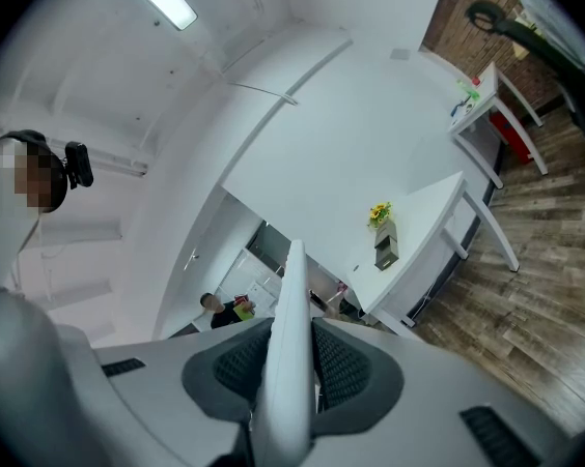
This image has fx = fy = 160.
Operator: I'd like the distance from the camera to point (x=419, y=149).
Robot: Roughly 104.1 centimetres.
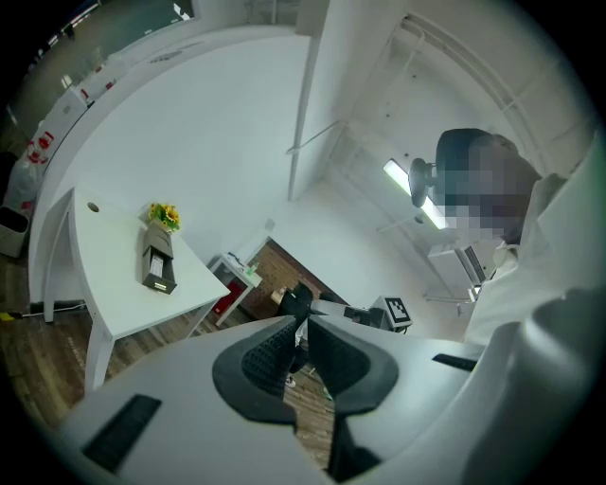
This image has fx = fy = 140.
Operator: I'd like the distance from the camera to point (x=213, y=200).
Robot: Roughly 101.8 centimetres.
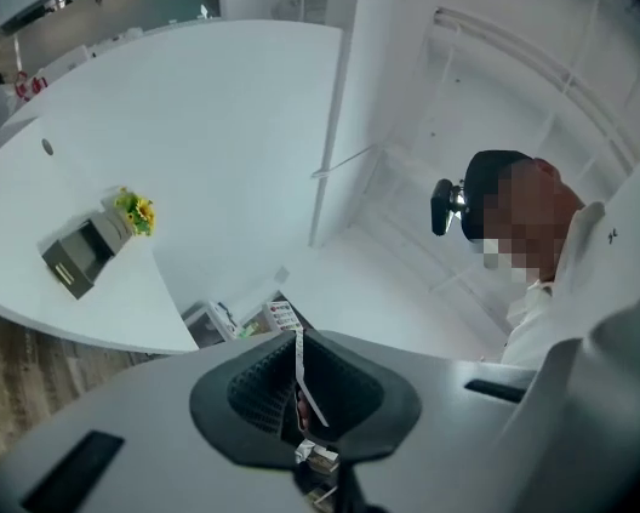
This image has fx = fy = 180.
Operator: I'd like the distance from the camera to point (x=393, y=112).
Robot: Roughly 156.3 centimetres.
